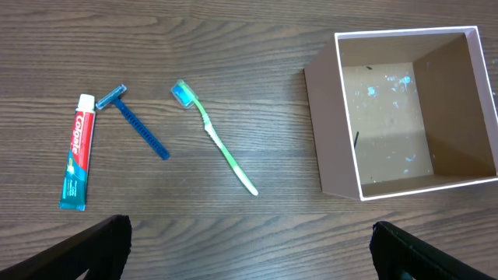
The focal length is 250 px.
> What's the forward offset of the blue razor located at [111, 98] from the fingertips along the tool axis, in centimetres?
24.4 cm
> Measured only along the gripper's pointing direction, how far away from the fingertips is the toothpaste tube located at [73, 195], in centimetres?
17.7 cm
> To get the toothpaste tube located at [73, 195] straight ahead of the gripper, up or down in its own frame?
down
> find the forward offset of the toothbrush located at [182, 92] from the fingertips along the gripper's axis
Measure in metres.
0.264 m
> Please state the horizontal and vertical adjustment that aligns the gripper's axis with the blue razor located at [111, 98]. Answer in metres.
left 0.178 m, down 0.022 m
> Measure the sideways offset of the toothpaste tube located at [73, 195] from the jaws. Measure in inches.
left 8.6 in
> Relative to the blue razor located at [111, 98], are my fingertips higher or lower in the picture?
lower
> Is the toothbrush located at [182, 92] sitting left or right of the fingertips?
left
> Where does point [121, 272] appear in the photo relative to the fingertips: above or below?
below
